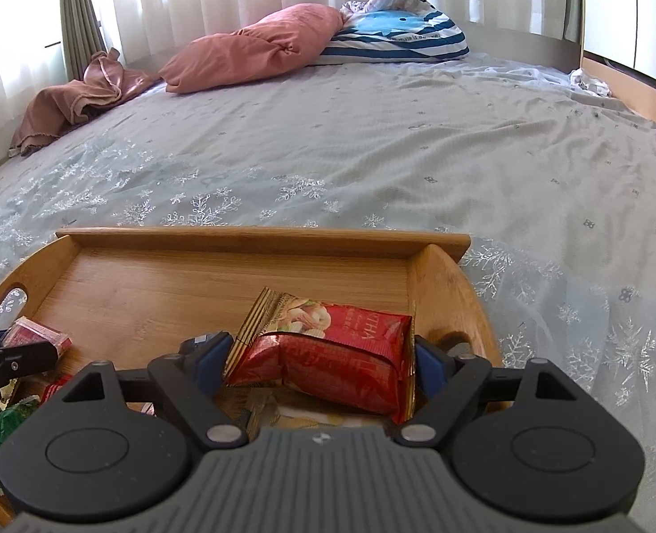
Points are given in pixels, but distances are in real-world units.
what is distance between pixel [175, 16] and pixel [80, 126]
0.712 meters.
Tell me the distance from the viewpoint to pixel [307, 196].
0.284 meters.
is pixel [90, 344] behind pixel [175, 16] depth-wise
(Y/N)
N.
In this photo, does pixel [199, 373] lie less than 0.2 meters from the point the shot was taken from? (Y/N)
Y.
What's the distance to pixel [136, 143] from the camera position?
0.497 meters.
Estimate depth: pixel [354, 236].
0.217 meters.
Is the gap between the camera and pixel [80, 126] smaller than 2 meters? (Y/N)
Y.
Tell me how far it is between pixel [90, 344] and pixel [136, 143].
0.457 meters.
